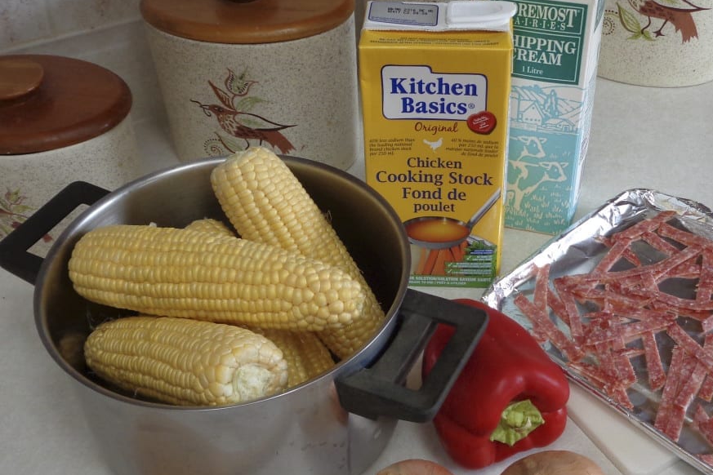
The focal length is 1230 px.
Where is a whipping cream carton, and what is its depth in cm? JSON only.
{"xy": [549, 55], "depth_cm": 81.8}
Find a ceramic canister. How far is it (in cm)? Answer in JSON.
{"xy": [256, 60], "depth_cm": 85.5}
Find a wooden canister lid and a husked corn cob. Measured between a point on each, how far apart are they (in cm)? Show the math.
Wooden canister lid: pixel (247, 4), depth ≈ 86.4 cm
Husked corn cob: pixel (209, 278), depth ≈ 72.0 cm
Difference in the image plane ≈ 19.2 cm
Depth difference = 86.4 − 72.0 = 14.4 cm
Straight-line distance = √(difference in the image plane² + depth difference²) = √(19.2² + 14.4²) = 24.0 cm
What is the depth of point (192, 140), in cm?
92.6
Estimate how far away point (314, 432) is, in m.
0.68
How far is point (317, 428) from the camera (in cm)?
68.3
